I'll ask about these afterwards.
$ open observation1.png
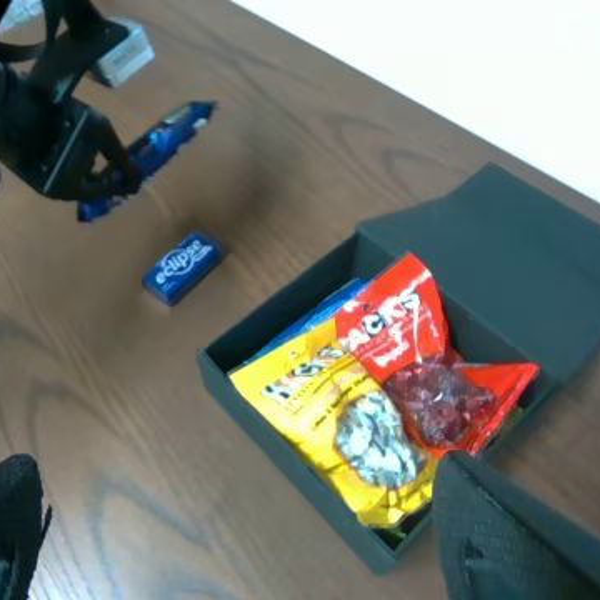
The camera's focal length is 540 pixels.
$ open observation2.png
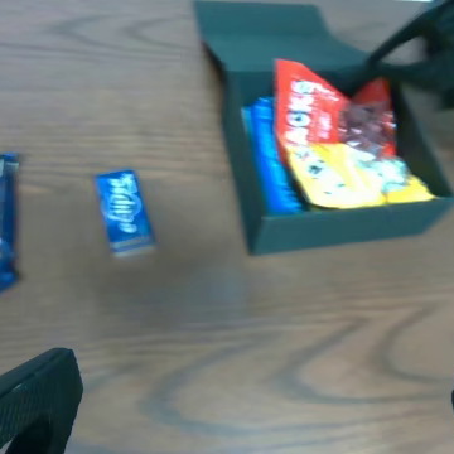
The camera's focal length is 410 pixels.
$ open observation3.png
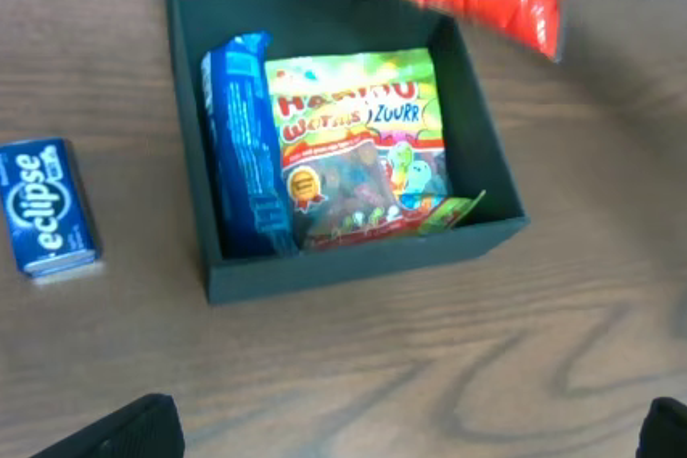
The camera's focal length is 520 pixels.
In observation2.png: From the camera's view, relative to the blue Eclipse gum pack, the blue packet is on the right.
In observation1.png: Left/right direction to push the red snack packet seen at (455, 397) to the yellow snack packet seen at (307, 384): left.
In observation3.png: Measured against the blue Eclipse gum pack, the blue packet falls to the right in the image.
